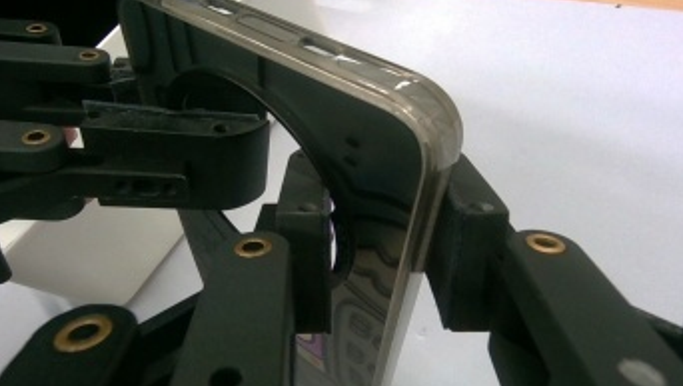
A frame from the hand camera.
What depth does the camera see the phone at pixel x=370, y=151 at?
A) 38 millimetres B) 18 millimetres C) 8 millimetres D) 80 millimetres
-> D
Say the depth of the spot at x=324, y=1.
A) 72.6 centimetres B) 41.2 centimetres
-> B
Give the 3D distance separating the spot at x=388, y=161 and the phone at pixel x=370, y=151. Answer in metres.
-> 0.004 metres
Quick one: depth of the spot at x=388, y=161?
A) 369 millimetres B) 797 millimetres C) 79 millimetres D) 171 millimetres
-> C
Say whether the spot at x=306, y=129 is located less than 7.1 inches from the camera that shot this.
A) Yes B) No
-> A
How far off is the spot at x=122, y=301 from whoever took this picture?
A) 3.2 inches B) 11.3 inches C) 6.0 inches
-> B
